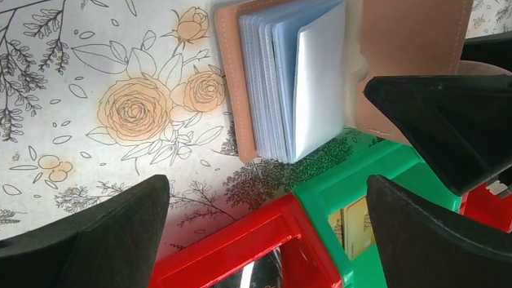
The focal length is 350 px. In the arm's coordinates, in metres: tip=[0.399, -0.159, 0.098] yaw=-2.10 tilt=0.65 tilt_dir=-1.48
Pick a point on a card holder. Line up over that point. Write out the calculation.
Card holder: pixel (405, 23)
Spot straight below the gripper: (196, 105)
Gap right in the picture ≈ 0.111 m
Gap up in the picture ≈ 0.045 m
Picture right, in the arm's axes = (cos(yaw), sin(yaw)) = (cos(-2.10), sin(-2.10)) = (-0.505, -0.863)
Picture up, in the arm's axes = (-sin(yaw), cos(yaw)) = (0.863, -0.505)
Move = gap right × picture right + gap up × picture up = 0.111 × (-0.505, -0.863) + 0.045 × (0.863, -0.505) = (-0.017, -0.119) m
Goal = tip + move = (0.399, -0.159) + (-0.017, -0.119) = (0.382, -0.278) m
Length of the move = √((-0.017)² + (-0.119)²) = 0.120 m
Lined up before moving (within 0.02 m)? 0.120 ≥ 0.02, so no
